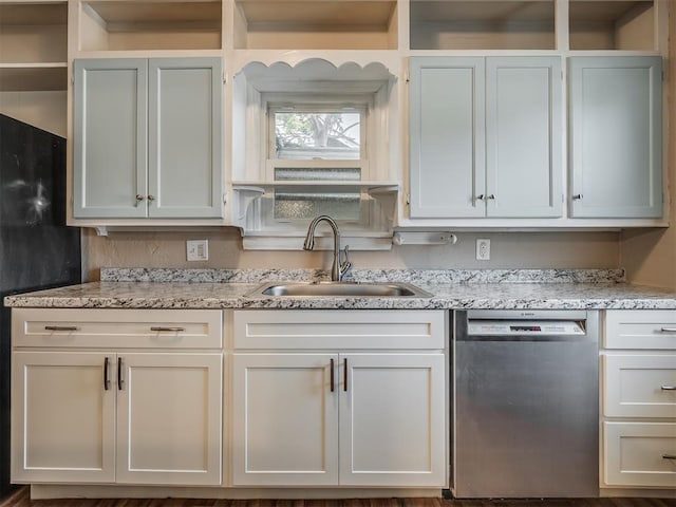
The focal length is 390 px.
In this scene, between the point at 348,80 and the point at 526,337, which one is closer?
the point at 526,337

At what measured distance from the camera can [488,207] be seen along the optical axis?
1.87m

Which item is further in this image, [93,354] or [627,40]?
[627,40]

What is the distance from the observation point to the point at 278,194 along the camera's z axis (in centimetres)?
224

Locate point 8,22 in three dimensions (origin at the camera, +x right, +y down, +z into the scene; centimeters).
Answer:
(-185, -130, 221)

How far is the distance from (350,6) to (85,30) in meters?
1.33

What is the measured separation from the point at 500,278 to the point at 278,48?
1776mm

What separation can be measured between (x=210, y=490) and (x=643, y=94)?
267 cm

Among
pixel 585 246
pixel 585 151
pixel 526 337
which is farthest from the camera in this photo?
pixel 585 246

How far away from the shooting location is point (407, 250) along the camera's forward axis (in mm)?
2207

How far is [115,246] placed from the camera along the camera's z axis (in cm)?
221

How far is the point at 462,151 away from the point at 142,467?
6.43ft

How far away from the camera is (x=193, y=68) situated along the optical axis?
1864 millimetres

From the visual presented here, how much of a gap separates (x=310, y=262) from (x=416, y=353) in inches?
34.0

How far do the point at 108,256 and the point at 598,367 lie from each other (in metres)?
2.47

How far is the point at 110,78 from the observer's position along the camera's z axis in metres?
1.87

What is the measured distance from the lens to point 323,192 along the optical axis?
87.9 inches

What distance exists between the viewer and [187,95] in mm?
1866

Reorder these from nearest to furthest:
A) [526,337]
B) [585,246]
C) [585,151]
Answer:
[526,337]
[585,151]
[585,246]

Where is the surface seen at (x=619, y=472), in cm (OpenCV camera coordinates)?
(114, 89, 159)

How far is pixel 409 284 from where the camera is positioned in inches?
82.4

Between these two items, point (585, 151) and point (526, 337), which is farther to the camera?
point (585, 151)

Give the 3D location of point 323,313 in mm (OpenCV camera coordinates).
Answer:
(-58, 241, 1585)
